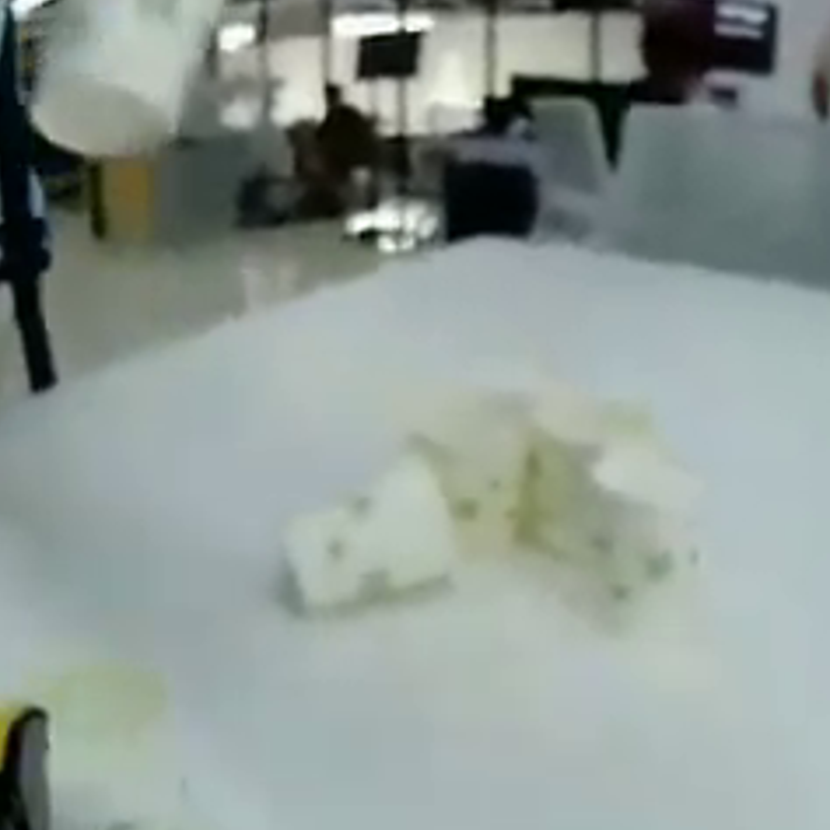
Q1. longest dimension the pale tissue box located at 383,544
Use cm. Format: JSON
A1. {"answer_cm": 8.5}

